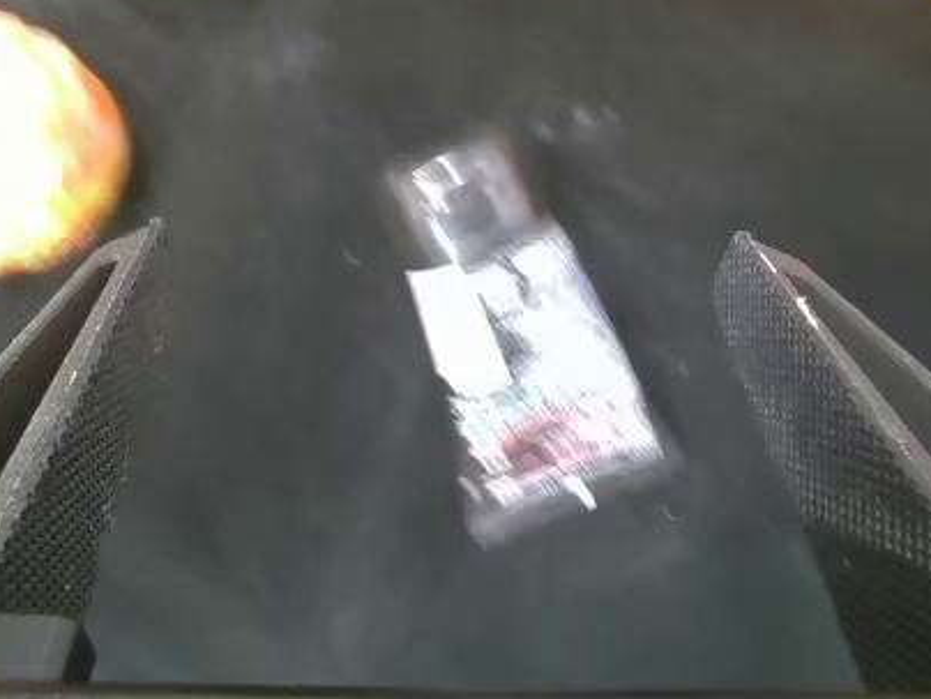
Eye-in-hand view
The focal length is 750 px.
Question: Grasp planning: width of the tube at (533, 367) (cm)?
Answer: The real width of the tube at (533, 367) is roughly 5.4 centimetres.

Question: From this vantage point, how far off is the tube at (533, 367) (cm)?
Answer: The range from the camera to the tube at (533, 367) is 22.6 centimetres.

